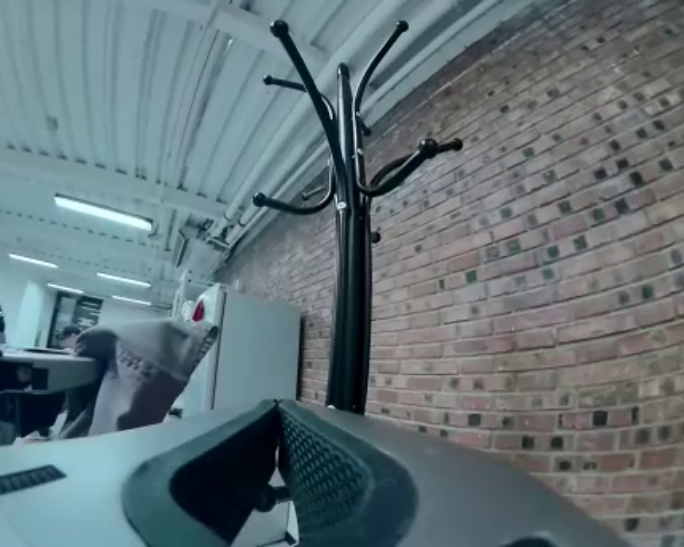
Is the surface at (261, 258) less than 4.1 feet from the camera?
no
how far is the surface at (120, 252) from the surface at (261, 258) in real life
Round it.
8 feet
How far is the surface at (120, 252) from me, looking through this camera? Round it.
9 feet
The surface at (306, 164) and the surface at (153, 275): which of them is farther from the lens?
the surface at (153, 275)
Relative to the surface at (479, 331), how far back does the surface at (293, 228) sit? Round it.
4 feet
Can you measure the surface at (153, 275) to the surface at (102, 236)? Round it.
3 feet
